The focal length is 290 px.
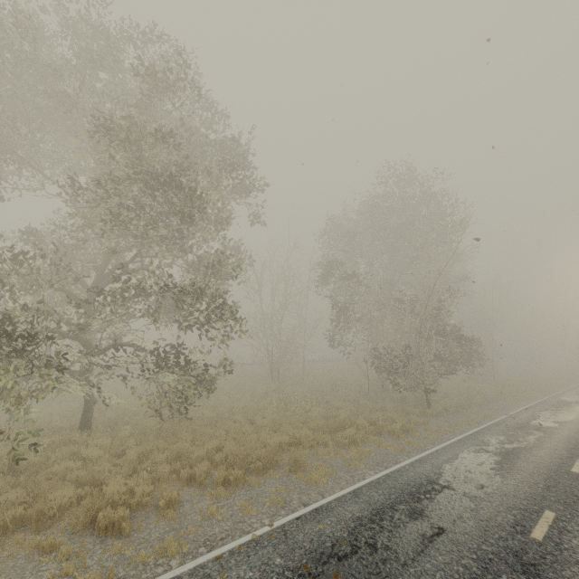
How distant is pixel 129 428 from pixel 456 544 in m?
11.5

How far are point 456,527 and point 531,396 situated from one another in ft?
78.2

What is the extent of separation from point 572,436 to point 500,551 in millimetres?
10883

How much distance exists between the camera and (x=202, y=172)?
29.9 feet

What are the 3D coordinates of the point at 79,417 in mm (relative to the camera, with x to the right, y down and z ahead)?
(-9230, 5617, 12703)

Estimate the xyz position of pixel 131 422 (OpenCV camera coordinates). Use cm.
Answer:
(-712, 598, 1306)

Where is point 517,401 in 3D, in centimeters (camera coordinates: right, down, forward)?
(1649, 810, 2098)

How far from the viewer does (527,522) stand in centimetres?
625

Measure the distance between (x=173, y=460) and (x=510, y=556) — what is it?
864cm

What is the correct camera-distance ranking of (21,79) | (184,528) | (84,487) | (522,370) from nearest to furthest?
(184,528) < (84,487) < (21,79) < (522,370)

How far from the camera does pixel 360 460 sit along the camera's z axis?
9.98m

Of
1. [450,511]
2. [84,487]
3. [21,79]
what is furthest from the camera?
[21,79]

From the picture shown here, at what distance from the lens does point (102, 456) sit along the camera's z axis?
9367mm

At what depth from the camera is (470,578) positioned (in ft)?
15.4

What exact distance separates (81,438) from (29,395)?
4.71m

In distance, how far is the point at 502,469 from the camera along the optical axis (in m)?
8.88

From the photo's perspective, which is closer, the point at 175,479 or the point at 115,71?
the point at 175,479

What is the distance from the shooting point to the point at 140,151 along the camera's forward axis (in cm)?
867

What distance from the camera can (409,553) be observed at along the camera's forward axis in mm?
5254

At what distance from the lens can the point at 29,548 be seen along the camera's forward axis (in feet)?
17.9

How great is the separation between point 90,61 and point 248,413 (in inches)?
597

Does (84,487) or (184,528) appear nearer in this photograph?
(184,528)

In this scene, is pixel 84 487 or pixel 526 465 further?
pixel 526 465
